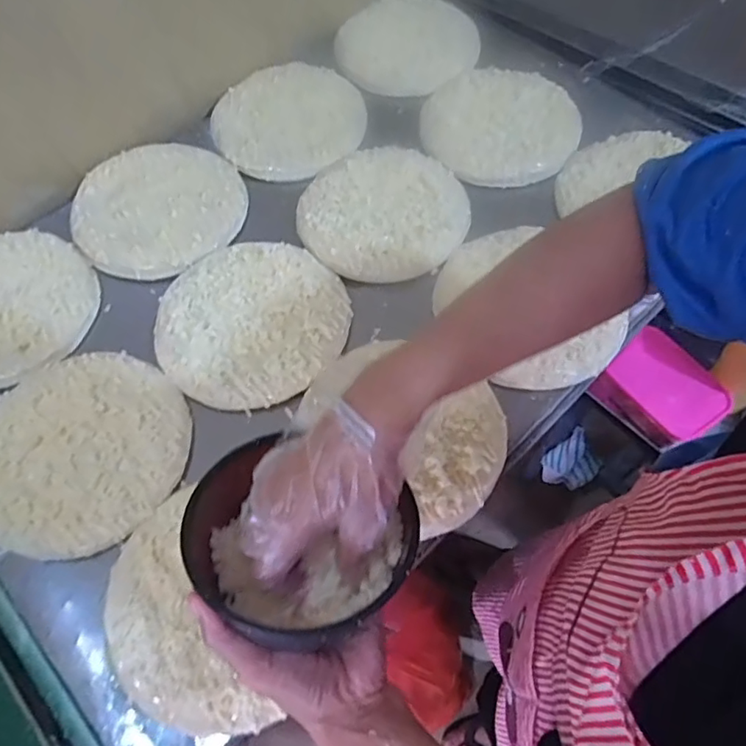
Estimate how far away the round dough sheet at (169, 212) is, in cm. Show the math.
Edge pixels: (69, 213), (247, 213)
Physical size ≈ 21.6 cm
Size in pixels = 247 - 69 = 178 px
Focal length ≈ 570 px
Distance from the camera = focal length * physical size / size in pixels = 570 * 21.6 / 178 = 69.2 cm
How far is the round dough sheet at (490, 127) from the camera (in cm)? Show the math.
Edge pixels: (418, 126), (583, 126)
Physical size ≈ 21.0 cm
Size in pixels = 583 - 418 = 165 px
Distance from the camera = focal length * physical size / size in pixels = 570 * 21.0 / 165 = 72.5 cm
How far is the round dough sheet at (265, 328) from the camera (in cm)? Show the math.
Edge pixels: (153, 328), (350, 327)
Physical size ≈ 20.9 cm
Size in pixels = sqrt((350 - 153)^2 + (328 - 327)^2) = 197 px
Distance from the camera = focal length * physical size / size in pixels = 570 * 20.9 / 197 = 60.5 cm
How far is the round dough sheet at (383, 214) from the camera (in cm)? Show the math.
Edge pixels: (296, 214), (470, 214)
Physical size ≈ 20.6 cm
Size in pixels = 470 - 296 = 174 px
Distance from the camera = focal length * physical size / size in pixels = 570 * 20.6 / 174 = 67.5 cm
